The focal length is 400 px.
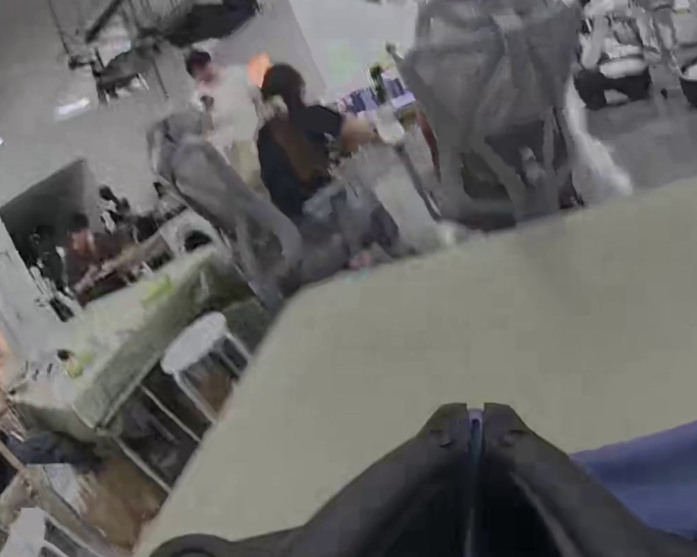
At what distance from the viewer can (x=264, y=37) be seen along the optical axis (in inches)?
244.55

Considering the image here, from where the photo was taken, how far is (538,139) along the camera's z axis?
3.165ft

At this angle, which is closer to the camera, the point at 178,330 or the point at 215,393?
the point at 215,393

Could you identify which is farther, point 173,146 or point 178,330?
point 178,330

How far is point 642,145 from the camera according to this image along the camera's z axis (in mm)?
1846

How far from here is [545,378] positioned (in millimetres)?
484

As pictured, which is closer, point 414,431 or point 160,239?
point 414,431

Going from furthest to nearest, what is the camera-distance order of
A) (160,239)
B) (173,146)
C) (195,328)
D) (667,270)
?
1. (160,239)
2. (195,328)
3. (173,146)
4. (667,270)

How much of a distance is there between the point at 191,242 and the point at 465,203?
2.033 metres

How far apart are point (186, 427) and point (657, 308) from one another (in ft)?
5.671

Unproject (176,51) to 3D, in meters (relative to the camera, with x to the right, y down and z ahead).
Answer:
(-3.435, -3.906, 6.225)

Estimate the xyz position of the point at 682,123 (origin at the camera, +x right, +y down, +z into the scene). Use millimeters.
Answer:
(2132, -1028, 1794)

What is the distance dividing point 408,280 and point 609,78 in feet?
9.940

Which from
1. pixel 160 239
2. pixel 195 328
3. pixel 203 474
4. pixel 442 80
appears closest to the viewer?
pixel 203 474

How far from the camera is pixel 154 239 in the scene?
2.687 meters

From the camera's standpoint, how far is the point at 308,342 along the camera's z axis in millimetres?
926

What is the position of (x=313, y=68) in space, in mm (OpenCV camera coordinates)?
(-775, -3457, 6112)

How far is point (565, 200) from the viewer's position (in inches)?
43.17

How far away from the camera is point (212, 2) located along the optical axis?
5130 millimetres

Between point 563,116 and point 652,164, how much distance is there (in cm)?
119.7

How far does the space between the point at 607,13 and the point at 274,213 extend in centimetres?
310.7

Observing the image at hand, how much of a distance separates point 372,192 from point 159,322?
107.3 cm

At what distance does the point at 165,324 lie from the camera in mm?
1623
